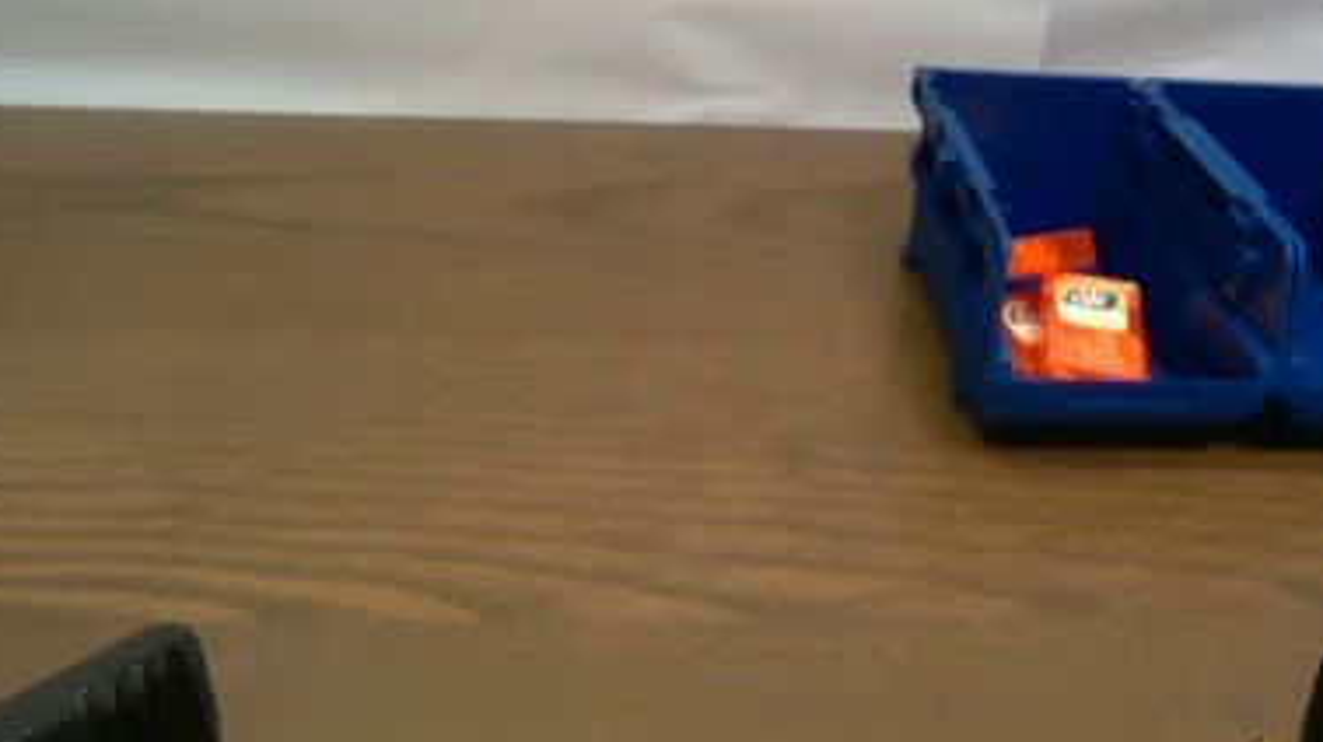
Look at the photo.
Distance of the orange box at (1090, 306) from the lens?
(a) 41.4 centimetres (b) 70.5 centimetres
a
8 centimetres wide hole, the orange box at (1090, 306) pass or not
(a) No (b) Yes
b
